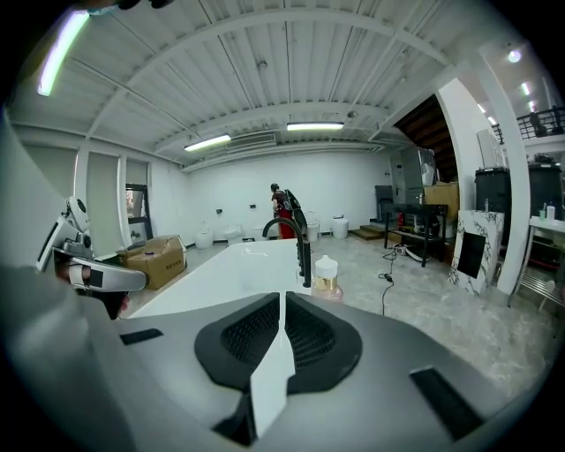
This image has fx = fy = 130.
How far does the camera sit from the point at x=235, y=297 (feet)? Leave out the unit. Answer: 3.5
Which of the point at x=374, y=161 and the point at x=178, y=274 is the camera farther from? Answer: point at x=374, y=161
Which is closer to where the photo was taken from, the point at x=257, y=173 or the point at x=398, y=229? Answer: point at x=398, y=229
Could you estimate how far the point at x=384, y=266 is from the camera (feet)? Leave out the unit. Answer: 5.1
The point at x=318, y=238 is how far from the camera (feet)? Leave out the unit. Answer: 11.3
